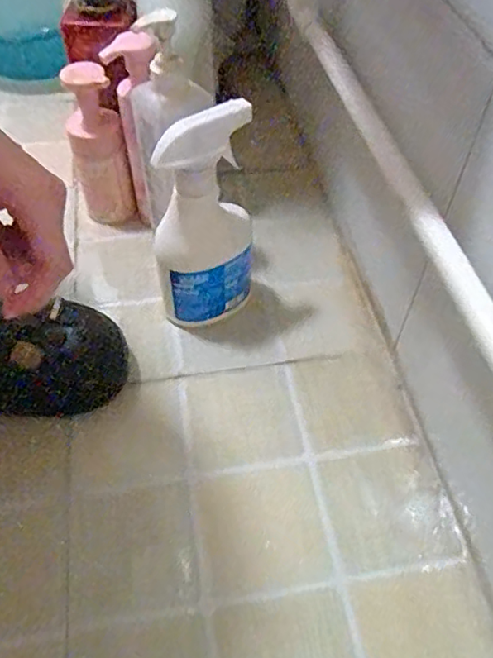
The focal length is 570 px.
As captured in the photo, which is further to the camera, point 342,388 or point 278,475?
point 342,388

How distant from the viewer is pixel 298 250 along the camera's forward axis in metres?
0.646

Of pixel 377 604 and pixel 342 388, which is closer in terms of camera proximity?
pixel 377 604

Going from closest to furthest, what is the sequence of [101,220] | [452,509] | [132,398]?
1. [452,509]
2. [132,398]
3. [101,220]

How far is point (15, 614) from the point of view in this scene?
1.342 feet

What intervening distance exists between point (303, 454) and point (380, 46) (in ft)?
1.214

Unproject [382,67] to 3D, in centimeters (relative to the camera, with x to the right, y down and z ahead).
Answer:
(12.4, -23.9, 52.3)

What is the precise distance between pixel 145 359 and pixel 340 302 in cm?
20.8

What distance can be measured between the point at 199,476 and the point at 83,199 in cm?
35.0

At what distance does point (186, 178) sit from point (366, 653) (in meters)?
0.381

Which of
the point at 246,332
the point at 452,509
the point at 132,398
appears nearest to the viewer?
the point at 452,509

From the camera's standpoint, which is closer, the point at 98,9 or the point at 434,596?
the point at 434,596

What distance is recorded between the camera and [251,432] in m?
0.504

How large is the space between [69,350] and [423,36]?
39.1 centimetres

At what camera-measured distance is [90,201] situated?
0.649m

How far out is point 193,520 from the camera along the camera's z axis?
45.9 centimetres

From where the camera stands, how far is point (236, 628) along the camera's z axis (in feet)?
1.339

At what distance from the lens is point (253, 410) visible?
1.703ft

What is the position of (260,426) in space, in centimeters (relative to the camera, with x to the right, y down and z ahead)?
(1.2, 8.8, 50.8)

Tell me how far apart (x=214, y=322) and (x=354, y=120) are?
229mm

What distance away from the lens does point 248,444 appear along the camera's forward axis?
0.497 metres

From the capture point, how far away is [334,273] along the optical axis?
0.621 metres

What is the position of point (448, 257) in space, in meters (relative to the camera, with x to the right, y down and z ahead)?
(0.131, -0.046, 0.369)
